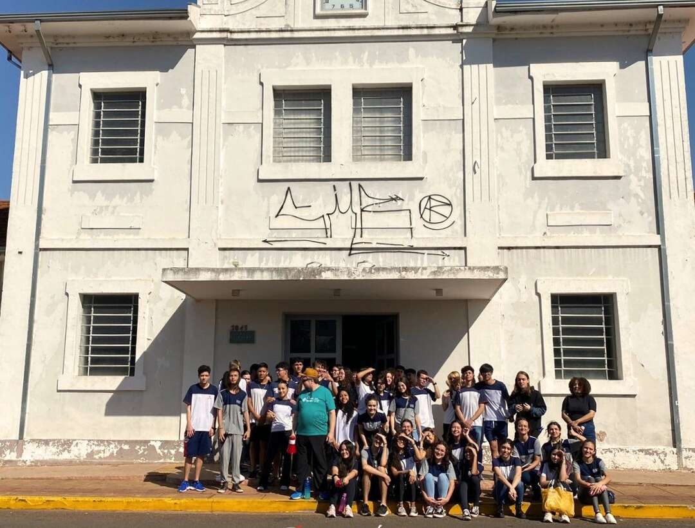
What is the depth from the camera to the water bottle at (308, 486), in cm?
833.6
